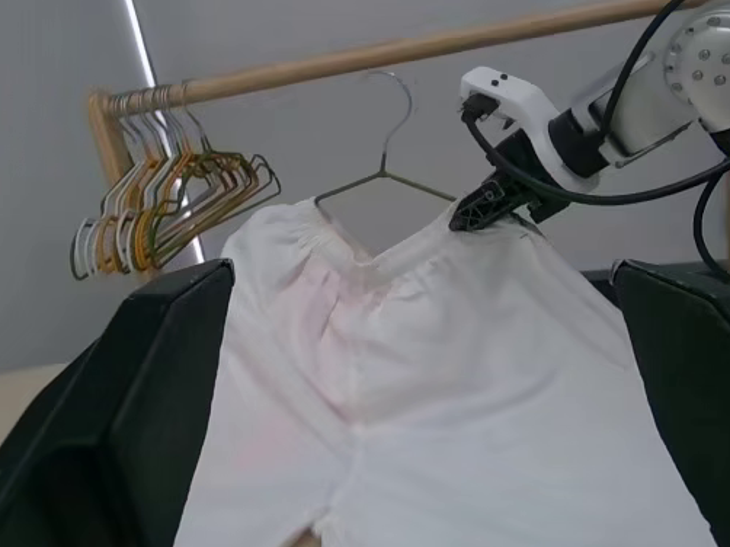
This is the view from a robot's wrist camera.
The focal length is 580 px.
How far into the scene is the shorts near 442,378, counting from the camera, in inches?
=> 18.4
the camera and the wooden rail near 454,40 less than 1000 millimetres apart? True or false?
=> True
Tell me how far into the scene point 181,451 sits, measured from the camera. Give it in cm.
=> 7.6
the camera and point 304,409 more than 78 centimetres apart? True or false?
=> False
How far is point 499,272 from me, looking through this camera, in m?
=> 0.470
